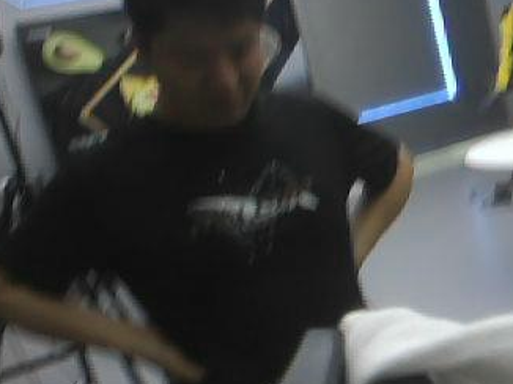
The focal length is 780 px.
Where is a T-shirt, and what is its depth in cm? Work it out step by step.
Pixel: (221, 225)
Opposite edges: (91, 151), (359, 288)
Span in pixels = √((359 − 91)² + (288 − 151)²) = 301 px
Real span ≈ 44.5 cm
Depth = focal length × real span ÷ span in pixels = 780 × 44.5 ÷ 301 = 115.3 cm
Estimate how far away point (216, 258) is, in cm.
107.4
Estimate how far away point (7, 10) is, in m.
4.19
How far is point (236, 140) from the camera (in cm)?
108.2
